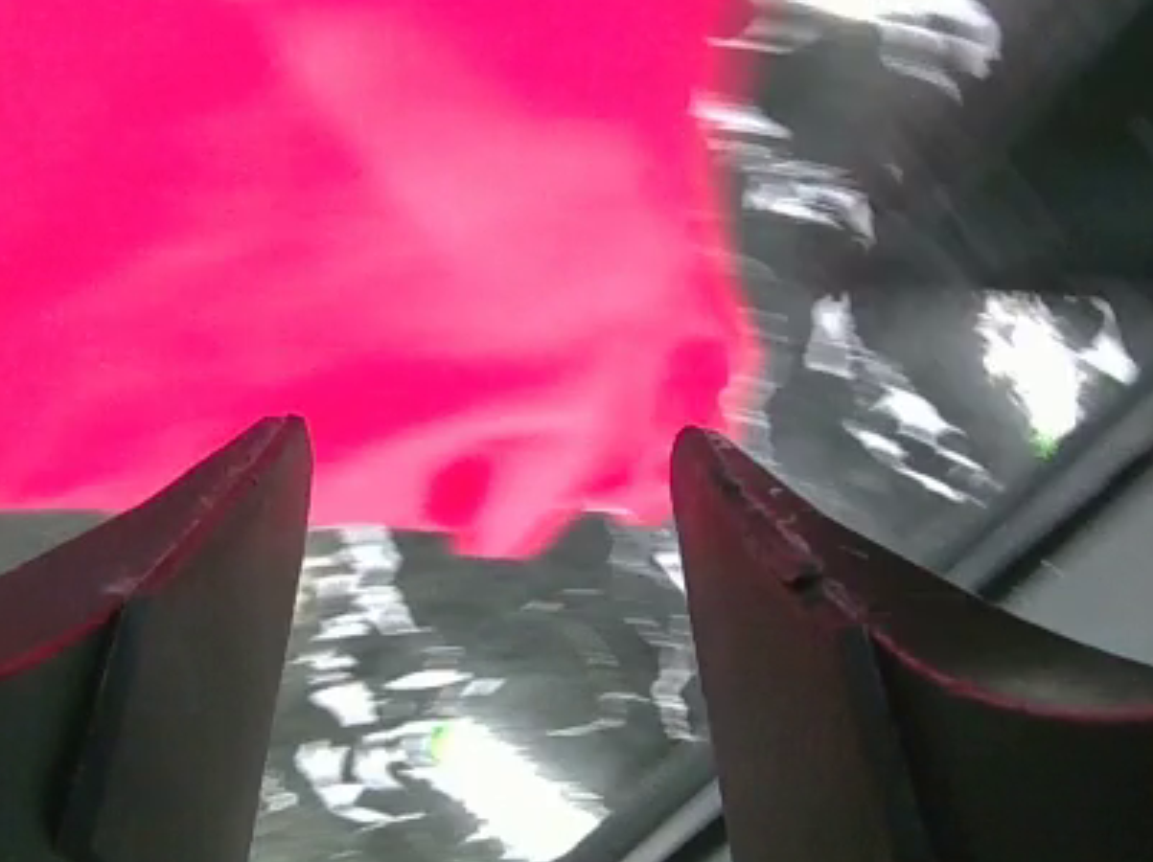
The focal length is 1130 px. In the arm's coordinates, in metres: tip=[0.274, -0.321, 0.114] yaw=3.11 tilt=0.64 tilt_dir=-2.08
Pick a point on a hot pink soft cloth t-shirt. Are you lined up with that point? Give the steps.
Hot pink soft cloth t-shirt: at (159, 21)
Going straight down, the gripper lands at: (359, 287)
Gap right in the picture ≈ -0.035 m
Gap up in the picture ≈ 0.051 m
Picture right, in the arm's axes = (cos(yaw), sin(yaw)) = (cos(3.11), sin(3.11)) = (-1.000, 0.032)
Picture up, in the arm's axes = (-sin(yaw), cos(yaw)) = (-0.032, -1.000)
Move = gap right · picture right + gap up · picture up = -0.035 · (-1.000, 0.032) + 0.051 · (-0.032, -1.000) = (0.033, -0.052) m
New position = tip + move = (0.274, -0.321) + (0.033, -0.052) = (0.307, -0.373) m
Length of the move = √(0.033² + (-0.052)²) = 0.062 m
Lined up (within 0.02 m)? 0.062 ≥ 0.02, so no
